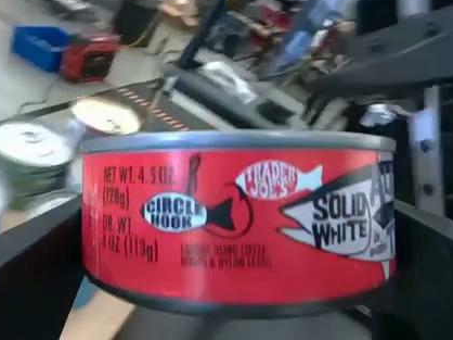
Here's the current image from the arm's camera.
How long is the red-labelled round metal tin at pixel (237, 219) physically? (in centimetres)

7.3 centimetres.

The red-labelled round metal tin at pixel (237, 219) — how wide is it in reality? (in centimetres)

3.5 centimetres.

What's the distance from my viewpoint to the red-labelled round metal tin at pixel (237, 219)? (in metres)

0.068 metres.

